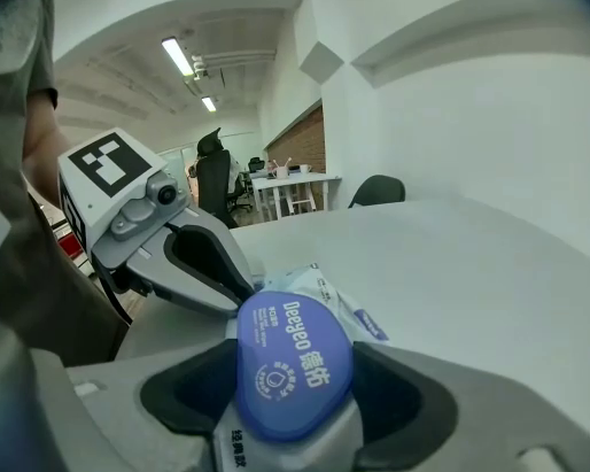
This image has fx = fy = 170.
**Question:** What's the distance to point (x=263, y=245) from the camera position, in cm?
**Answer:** Roughly 30 cm

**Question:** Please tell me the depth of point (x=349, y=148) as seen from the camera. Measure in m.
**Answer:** Roughly 0.98 m

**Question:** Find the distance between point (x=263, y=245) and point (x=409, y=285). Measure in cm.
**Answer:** Roughly 23 cm

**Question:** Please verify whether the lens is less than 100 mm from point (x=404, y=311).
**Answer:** No

